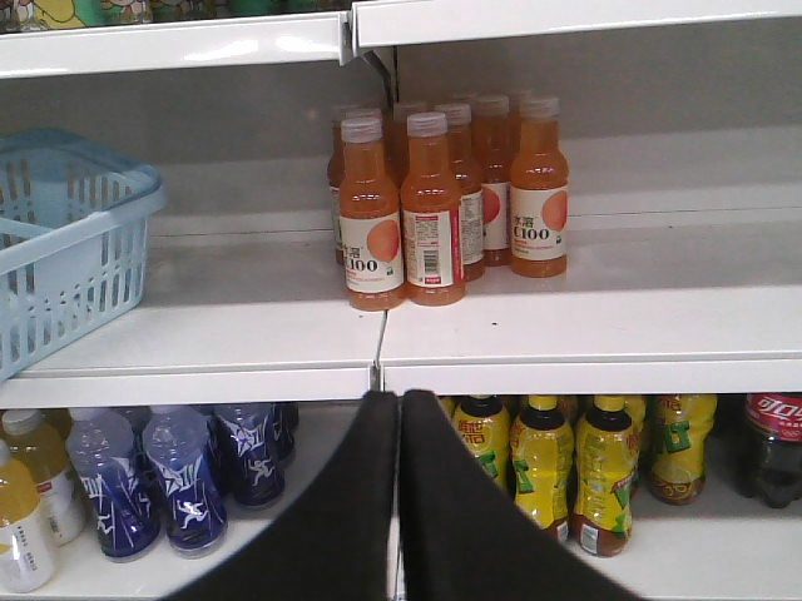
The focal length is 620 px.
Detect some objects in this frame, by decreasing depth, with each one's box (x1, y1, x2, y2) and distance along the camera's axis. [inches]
- dark blue bottle: [272, 402, 294, 461]; 34.1 in
- dark blue bottle: [216, 403, 284, 508]; 31.5 in
- orange juice bottle: [327, 105, 356, 264]; 28.8 in
- light blue plastic basket: [0, 130, 165, 382]; 28.5 in
- yellow bottle: [3, 409, 85, 546]; 28.3 in
- dark cola bottle: [738, 392, 802, 508]; 28.3 in
- yellow bottle: [650, 394, 717, 505]; 28.1 in
- orange juice bottle: [508, 90, 533, 158]; 27.6 in
- dark blue bottle: [66, 408, 160, 561]; 27.5 in
- dark blue bottle: [143, 406, 227, 557]; 27.4 in
- orange juice bottle: [472, 95, 510, 267]; 27.4 in
- yellow bottle: [452, 396, 510, 492]; 27.0 in
- orange juice bottle: [510, 98, 569, 278]; 26.3 in
- orange juice bottle: [435, 103, 485, 282]; 26.0 in
- yellow bottle: [510, 394, 574, 542]; 25.9 in
- yellow bottle: [571, 396, 638, 556]; 25.5 in
- orange juice bottle: [388, 101, 426, 188]; 25.3 in
- orange juice bottle: [401, 113, 465, 306]; 24.4 in
- orange juice bottle: [340, 116, 405, 311]; 24.3 in

